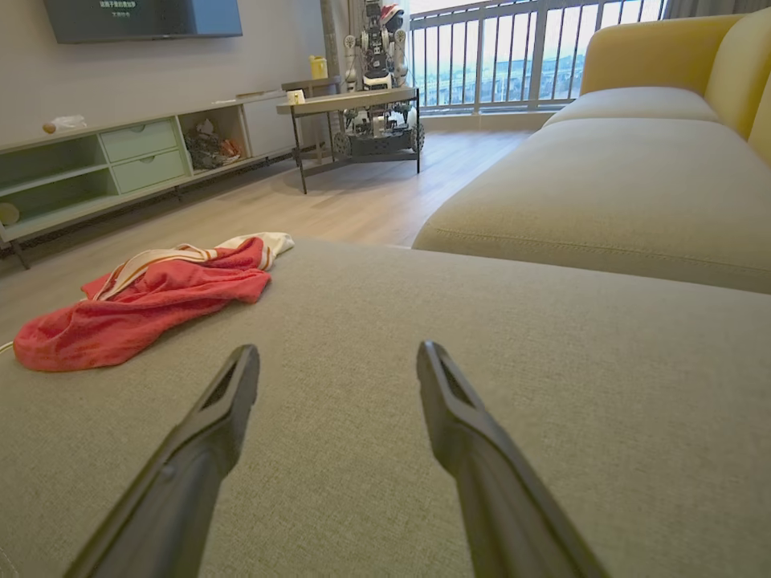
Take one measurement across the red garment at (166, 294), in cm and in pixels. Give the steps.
Physical size ≈ 27.0 cm
Opposite edges: (20, 361), (264, 250)
Size in pixels = √((264 - 20)² + (361 - 250)²) = 268 px
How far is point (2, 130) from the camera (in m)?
1.847
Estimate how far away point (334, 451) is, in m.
0.236
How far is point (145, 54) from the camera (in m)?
2.301
